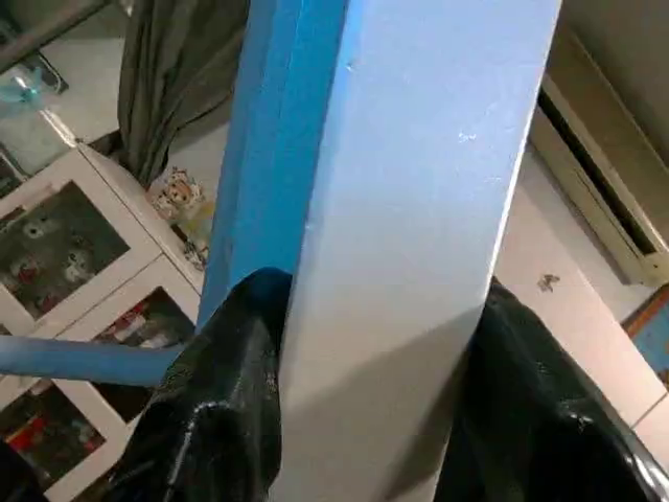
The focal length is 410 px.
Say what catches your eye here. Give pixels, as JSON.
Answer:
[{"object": "table", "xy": [419, 208]}]

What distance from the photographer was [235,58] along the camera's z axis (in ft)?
4.15

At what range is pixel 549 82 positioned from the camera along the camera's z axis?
1287mm
